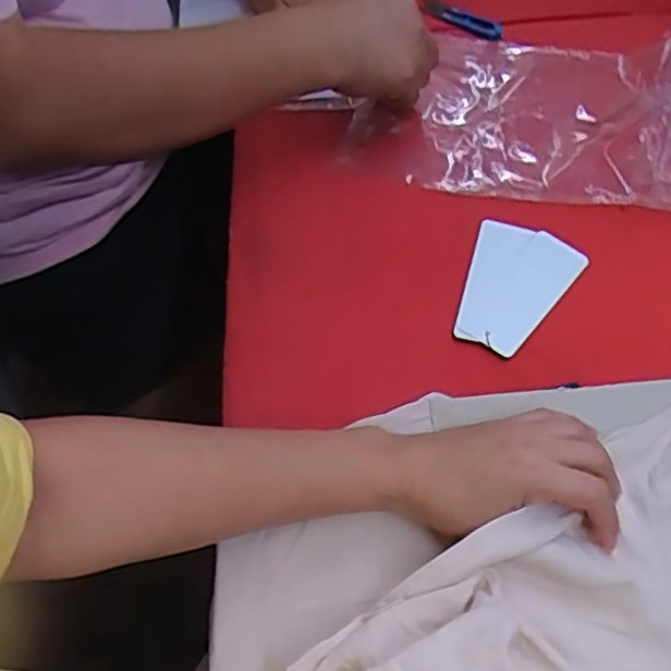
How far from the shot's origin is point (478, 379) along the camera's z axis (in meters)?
0.485

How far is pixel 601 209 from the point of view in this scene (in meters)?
0.561

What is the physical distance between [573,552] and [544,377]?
129 millimetres

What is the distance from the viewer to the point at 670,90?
0.642 metres

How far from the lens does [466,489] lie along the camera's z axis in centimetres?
38.6

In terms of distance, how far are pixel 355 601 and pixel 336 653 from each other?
0.139 ft

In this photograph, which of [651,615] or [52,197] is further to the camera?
[52,197]

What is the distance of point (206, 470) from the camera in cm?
36.7

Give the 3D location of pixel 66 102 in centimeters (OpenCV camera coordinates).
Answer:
(-18.2, -15.7, 48.4)

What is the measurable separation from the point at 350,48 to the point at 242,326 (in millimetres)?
222

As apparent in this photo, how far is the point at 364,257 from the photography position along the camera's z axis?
55.4 centimetres

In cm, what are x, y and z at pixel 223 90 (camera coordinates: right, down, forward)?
(-8.2, -17.9, 52.4)

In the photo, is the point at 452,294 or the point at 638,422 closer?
the point at 638,422

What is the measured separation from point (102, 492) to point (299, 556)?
0.126 m

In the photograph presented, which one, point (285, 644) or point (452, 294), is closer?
point (285, 644)

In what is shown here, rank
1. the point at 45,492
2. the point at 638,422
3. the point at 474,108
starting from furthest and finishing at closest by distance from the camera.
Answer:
the point at 474,108 > the point at 638,422 > the point at 45,492

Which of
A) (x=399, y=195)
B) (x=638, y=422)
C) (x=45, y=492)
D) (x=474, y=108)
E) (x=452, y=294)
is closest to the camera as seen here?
(x=45, y=492)

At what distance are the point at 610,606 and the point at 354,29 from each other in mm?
432

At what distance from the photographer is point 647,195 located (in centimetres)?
57.2

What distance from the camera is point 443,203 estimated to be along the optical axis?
1.921ft

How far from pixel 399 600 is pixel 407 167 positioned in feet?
1.242

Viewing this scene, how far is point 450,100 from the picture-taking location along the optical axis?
0.697 meters

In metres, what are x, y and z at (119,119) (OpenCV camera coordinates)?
(-0.151, -0.151, 0.499)
